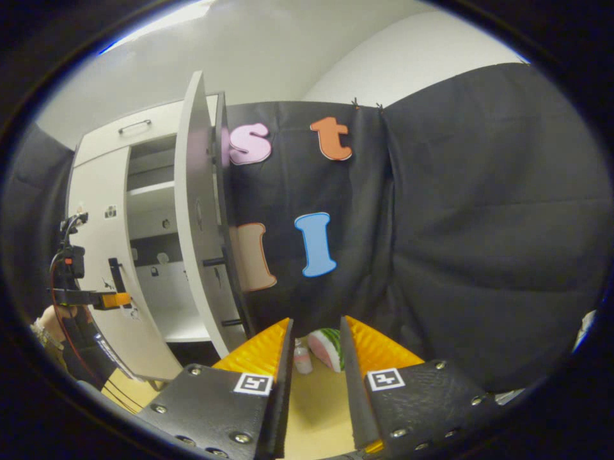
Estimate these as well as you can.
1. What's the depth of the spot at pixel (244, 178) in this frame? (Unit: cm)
about 68.1 cm
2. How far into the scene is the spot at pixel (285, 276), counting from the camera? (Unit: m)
about 0.713 m
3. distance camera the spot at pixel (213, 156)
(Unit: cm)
about 37.5 cm
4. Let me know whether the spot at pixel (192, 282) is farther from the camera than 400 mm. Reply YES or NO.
NO
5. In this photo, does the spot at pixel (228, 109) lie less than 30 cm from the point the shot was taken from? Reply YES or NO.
NO
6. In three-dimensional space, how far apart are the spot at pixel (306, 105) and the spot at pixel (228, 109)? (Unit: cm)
about 34.2 cm
